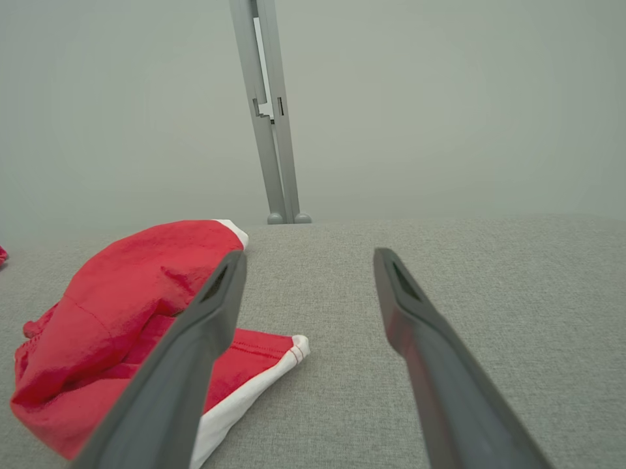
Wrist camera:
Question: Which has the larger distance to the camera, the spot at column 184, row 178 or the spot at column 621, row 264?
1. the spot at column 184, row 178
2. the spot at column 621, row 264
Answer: 1. the spot at column 184, row 178

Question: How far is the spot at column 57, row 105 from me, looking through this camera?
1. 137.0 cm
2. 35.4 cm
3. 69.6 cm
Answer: 3. 69.6 cm

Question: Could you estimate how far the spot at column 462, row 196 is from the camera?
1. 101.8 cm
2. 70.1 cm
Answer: 2. 70.1 cm

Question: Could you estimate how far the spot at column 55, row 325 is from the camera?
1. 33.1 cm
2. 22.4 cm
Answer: 2. 22.4 cm

